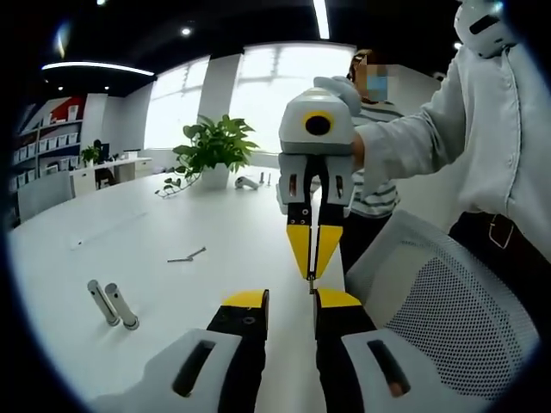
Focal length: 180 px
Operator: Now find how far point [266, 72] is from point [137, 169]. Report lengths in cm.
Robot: 266.5 centimetres
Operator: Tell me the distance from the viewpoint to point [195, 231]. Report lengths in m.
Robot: 0.410 metres
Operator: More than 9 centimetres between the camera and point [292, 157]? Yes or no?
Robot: yes
